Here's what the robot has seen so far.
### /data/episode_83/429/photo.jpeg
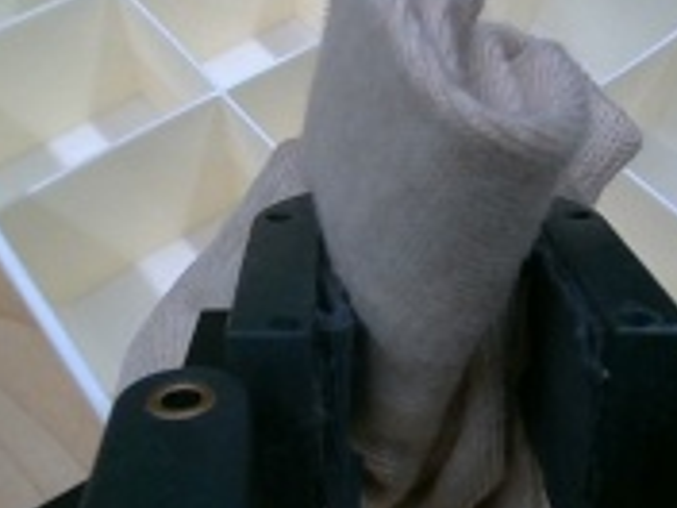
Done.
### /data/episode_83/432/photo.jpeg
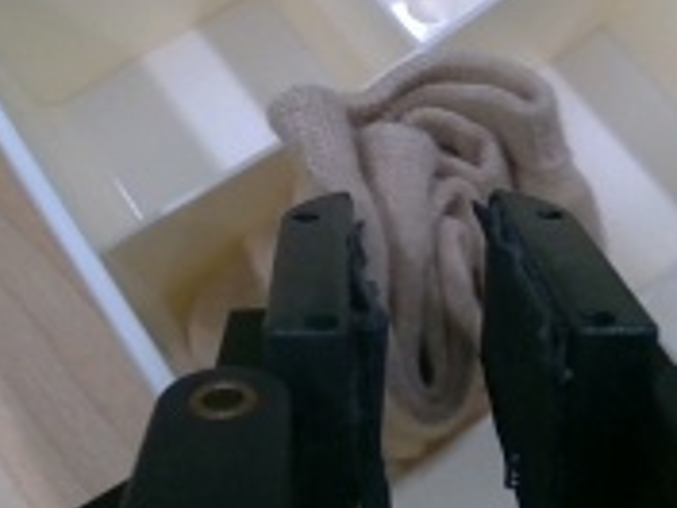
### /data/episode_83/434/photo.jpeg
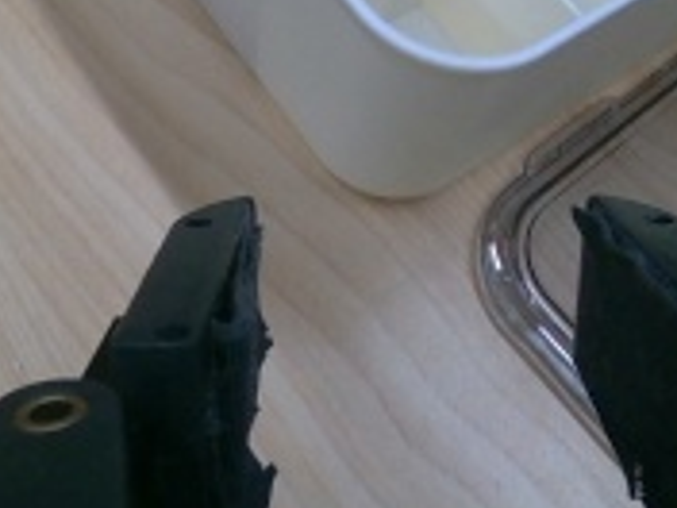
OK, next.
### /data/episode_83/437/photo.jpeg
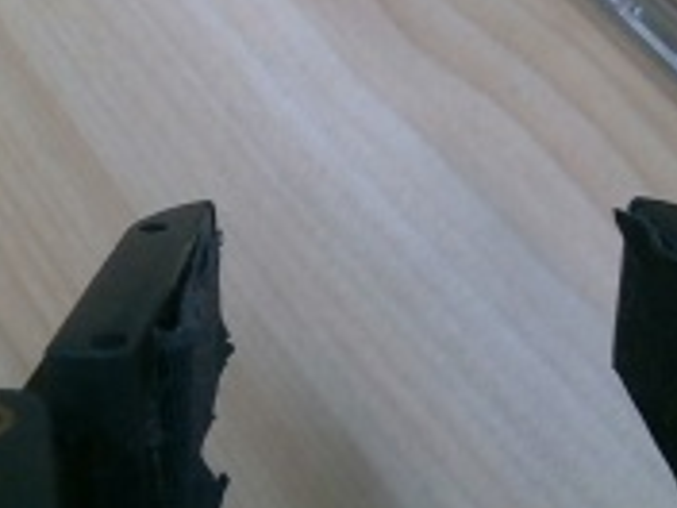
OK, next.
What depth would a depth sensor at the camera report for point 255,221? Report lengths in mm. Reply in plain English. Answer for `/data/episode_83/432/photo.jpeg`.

Point 255,221 is at a depth of 163 millimeters.

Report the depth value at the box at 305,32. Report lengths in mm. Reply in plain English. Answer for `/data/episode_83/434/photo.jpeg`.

Relative to the camera, the box at 305,32 sits at a depth of 189 millimeters.

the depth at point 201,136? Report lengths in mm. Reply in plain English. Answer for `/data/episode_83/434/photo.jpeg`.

In camera coordinates, point 201,136 has a depth of 232 millimeters.

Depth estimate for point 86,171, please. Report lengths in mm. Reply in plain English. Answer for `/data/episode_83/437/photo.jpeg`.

Point 86,171 has a depth from the camera of 156 millimeters.

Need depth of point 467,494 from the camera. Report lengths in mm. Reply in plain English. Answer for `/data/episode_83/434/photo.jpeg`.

Point 467,494 appears at a camera distance of 208 millimeters.

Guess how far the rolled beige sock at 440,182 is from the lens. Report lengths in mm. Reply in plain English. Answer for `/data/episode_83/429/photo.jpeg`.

The rolled beige sock at 440,182 has a depth from the camera of 73 millimeters.

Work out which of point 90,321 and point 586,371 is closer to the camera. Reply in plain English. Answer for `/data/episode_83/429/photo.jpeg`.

Comparing how far point 90,321 and point 586,371 are from the camera, the nearer is point 586,371.

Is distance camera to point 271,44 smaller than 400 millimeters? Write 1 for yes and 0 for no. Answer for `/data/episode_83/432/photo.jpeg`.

1

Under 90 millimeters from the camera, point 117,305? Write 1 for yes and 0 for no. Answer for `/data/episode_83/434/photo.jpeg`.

0

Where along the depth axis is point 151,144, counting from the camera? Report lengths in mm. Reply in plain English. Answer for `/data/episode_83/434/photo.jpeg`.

From where the picture was taken, point 151,144 is about 229 millimeters away.

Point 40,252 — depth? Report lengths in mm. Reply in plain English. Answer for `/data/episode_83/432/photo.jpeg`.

The distance between the camera and point 40,252 comes out to 186 millimeters.

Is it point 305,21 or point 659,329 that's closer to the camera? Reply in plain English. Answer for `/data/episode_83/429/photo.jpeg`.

In the comparison between point 305,21 and point 659,329, the closer to the camera is point 659,329.

